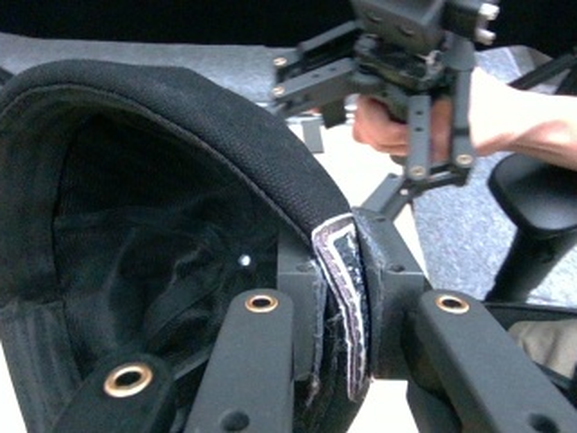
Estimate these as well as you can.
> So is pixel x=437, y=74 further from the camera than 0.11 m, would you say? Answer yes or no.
yes
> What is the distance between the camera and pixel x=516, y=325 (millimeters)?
442
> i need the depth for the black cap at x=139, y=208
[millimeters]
198
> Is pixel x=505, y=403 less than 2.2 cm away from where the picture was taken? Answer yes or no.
no
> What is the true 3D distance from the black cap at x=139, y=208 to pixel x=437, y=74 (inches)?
6.7
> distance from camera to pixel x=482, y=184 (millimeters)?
1239
